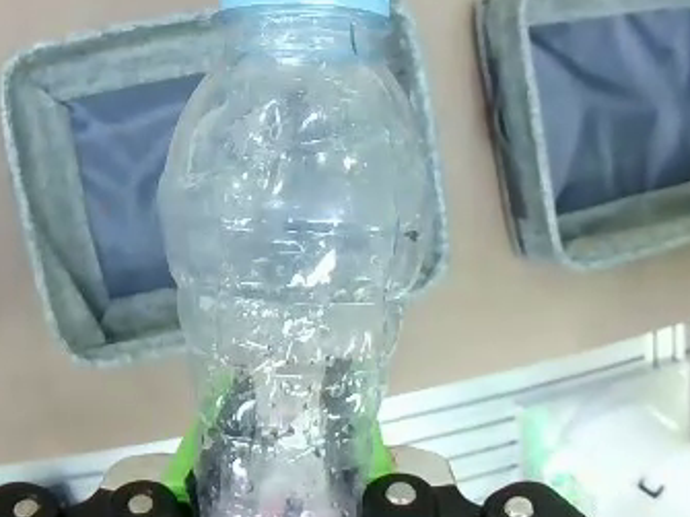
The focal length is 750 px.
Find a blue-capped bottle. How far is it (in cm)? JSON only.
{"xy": [297, 196], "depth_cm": 10.2}
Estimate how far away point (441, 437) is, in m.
0.766
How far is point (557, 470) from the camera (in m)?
0.748
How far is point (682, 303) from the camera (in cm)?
62.4
